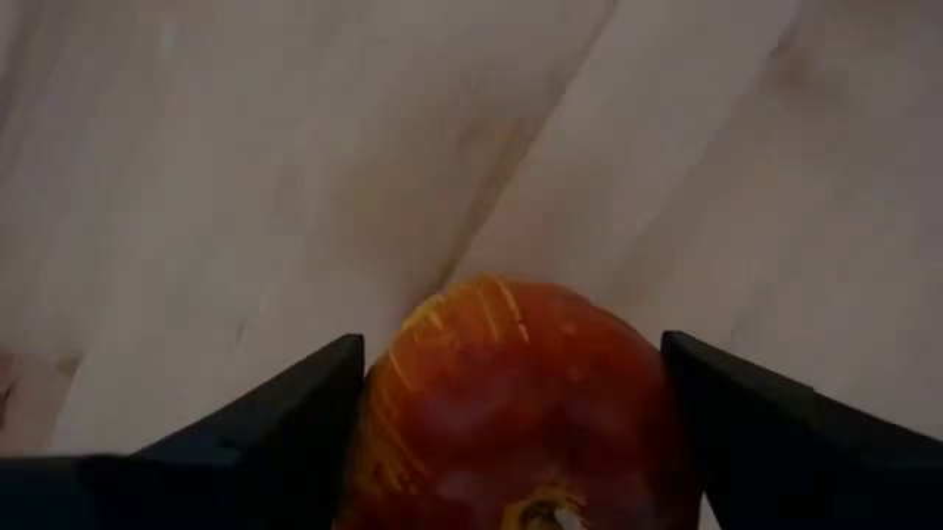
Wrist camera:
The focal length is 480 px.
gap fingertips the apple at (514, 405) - 36 millimeters
